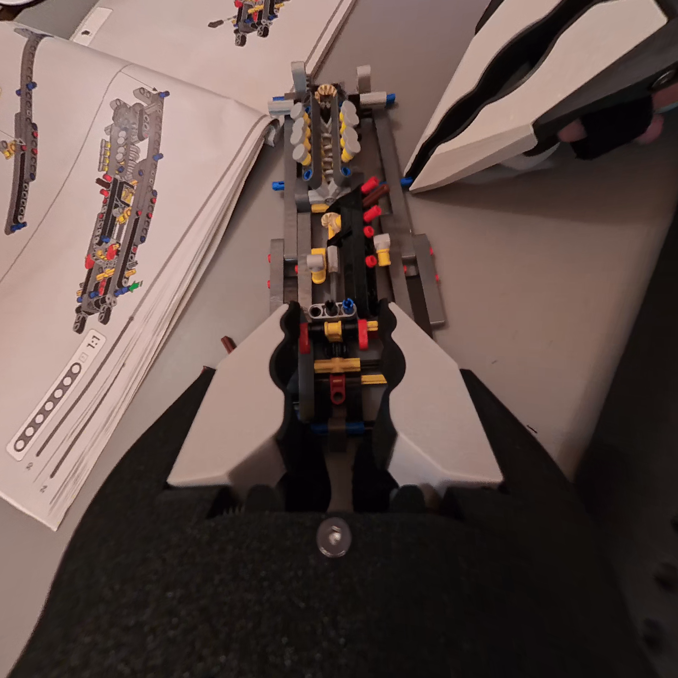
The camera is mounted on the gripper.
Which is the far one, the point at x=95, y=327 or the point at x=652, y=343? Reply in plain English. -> For the point at x=95, y=327 versus the point at x=652, y=343, the deeper object is the point at x=95, y=327.
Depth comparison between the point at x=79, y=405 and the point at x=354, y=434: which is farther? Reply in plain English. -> In terms of distance to the camera, between the point at x=79, y=405 and the point at x=354, y=434 the larger belongs to the point at x=79, y=405.
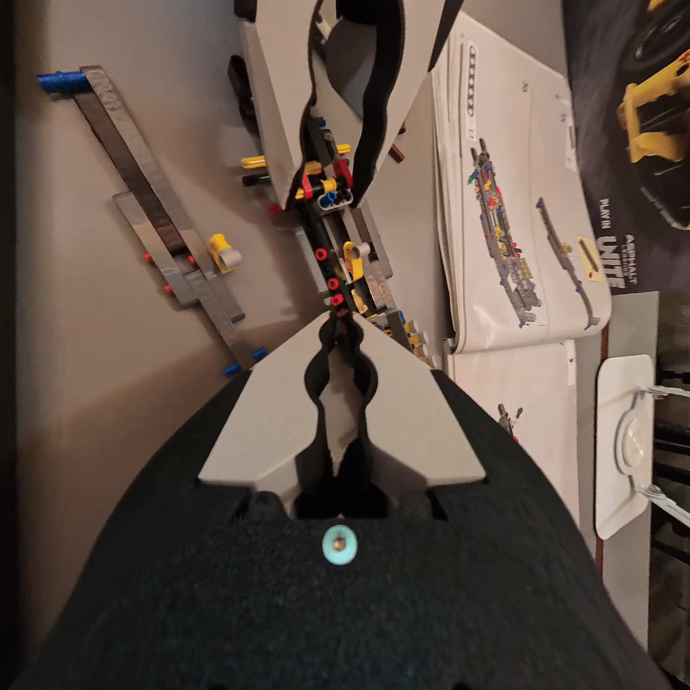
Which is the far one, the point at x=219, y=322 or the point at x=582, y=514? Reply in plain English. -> For the point at x=219, y=322 versus the point at x=582, y=514, the deeper object is the point at x=582, y=514.
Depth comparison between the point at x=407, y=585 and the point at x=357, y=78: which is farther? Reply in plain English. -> In terms of distance to the camera, between the point at x=407, y=585 and the point at x=357, y=78 the larger belongs to the point at x=357, y=78.
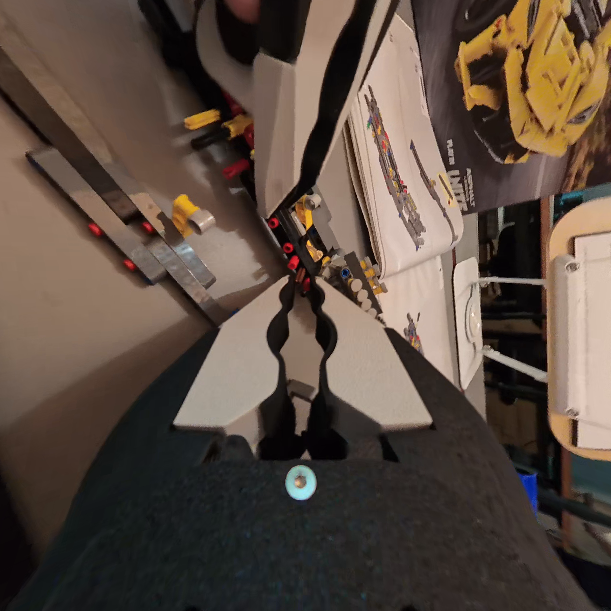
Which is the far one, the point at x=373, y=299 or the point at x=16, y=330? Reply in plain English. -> For the point at x=373, y=299 versus the point at x=16, y=330, the deeper object is the point at x=373, y=299.
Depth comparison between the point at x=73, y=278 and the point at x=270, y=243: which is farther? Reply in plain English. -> In terms of distance to the camera, between the point at x=73, y=278 and the point at x=270, y=243 the larger belongs to the point at x=270, y=243.
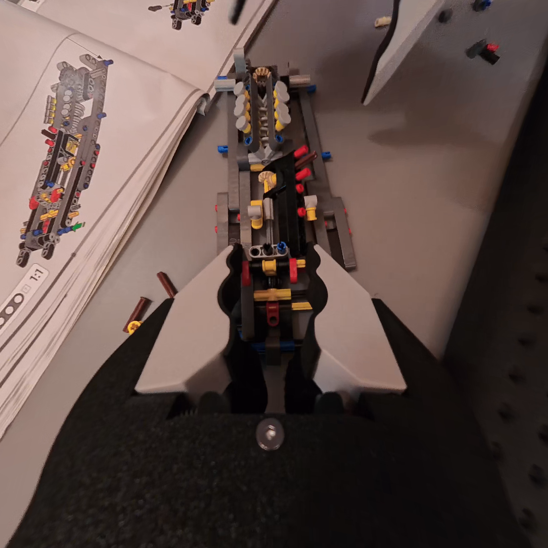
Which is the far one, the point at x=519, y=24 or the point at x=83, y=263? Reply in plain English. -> For the point at x=519, y=24 versus the point at x=83, y=263, the deeper object is the point at x=519, y=24.
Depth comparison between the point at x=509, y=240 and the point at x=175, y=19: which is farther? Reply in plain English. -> In terms of distance to the camera, between the point at x=509, y=240 and the point at x=175, y=19 the larger belongs to the point at x=175, y=19.
